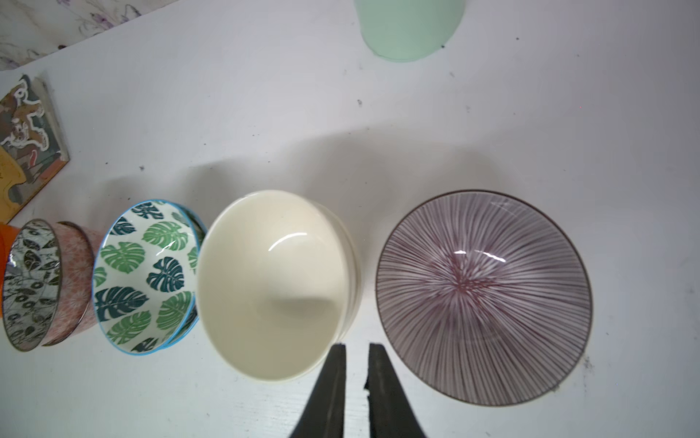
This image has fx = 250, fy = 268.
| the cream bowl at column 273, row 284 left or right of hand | left |
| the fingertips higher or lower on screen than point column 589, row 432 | higher |
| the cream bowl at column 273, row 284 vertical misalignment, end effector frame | down 5.2 centimeters |
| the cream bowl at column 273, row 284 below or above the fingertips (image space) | above |
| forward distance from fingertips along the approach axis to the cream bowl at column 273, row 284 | 9.9 centimeters |
